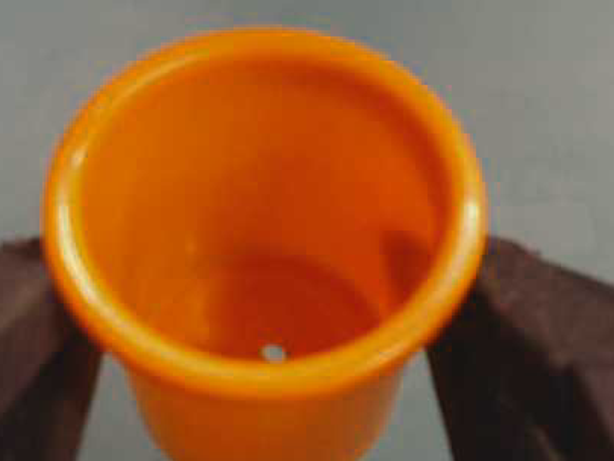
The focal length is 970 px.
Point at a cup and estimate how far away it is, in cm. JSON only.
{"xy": [266, 199], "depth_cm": 15.5}
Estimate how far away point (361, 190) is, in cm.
14.6
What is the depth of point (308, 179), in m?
0.151
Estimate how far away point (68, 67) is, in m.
0.314
